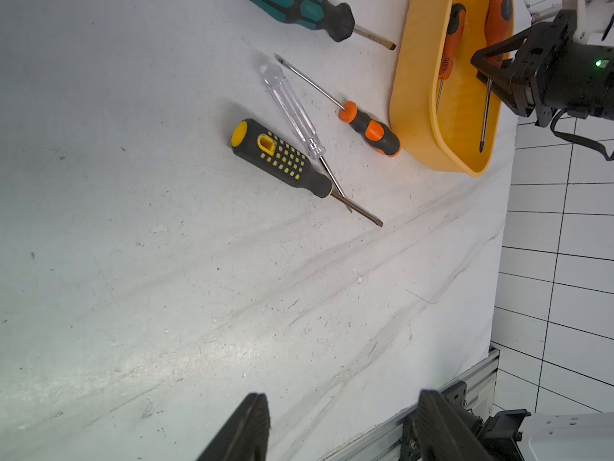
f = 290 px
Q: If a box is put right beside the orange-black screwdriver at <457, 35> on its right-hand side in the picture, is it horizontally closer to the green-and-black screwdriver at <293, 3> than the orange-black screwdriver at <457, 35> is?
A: no
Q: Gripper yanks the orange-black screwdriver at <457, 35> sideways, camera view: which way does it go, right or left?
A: left
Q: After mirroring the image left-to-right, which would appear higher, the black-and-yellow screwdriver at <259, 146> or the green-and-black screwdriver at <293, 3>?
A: the green-and-black screwdriver
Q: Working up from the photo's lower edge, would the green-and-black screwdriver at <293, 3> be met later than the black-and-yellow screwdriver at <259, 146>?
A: yes
